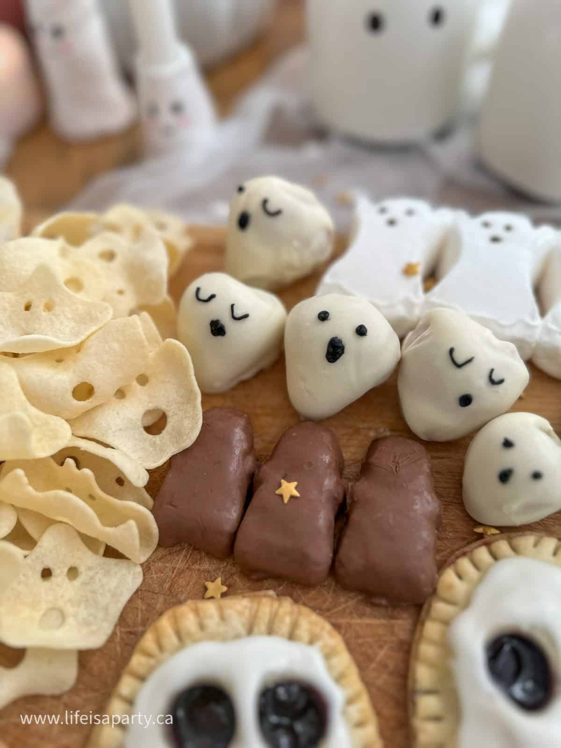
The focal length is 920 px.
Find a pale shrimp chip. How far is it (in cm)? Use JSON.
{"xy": [84, 370], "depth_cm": 29.0}
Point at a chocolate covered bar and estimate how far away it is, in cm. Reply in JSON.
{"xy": [392, 524], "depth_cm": 27.2}
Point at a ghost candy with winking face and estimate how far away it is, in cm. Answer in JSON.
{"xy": [229, 330], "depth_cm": 30.2}
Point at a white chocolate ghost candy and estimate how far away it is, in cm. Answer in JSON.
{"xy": [391, 258], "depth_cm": 32.4}
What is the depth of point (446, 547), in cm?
28.1
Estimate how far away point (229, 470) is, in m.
0.286
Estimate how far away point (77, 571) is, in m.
0.274
